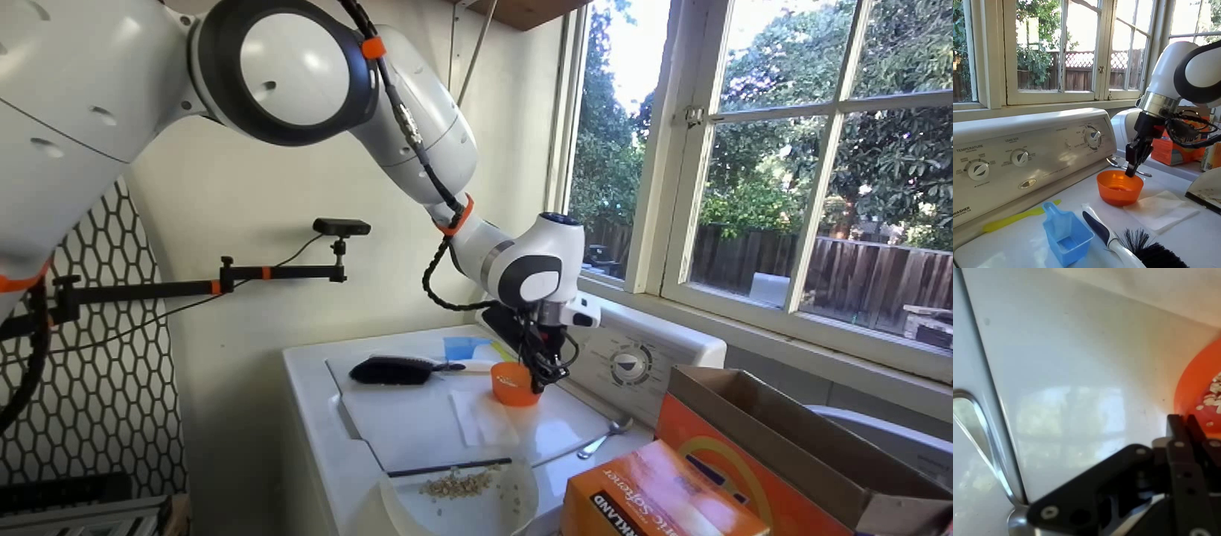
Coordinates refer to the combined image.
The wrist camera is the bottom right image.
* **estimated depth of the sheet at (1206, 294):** 17.0 cm
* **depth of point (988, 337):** 18.0 cm
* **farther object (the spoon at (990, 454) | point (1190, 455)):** The spoon at (990, 454)
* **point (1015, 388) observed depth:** 19.9 cm
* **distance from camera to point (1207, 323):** 17.9 cm
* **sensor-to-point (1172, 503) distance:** 8.0 cm
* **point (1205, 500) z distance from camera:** 7.9 cm
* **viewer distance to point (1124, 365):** 19.3 cm
